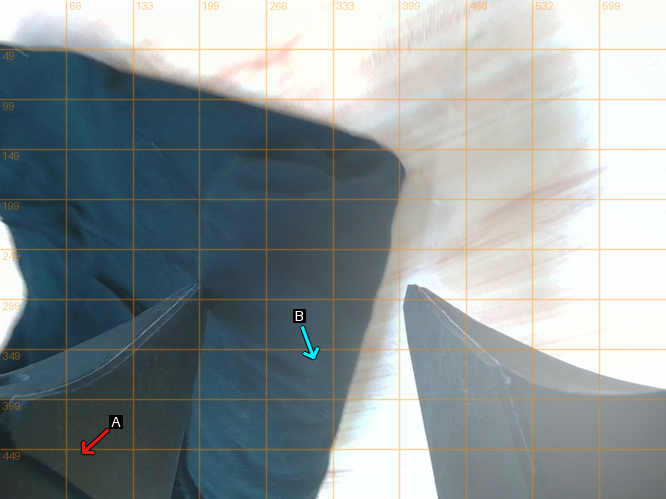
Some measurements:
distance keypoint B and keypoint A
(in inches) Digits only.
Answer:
4
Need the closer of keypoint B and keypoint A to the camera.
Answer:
keypoint A
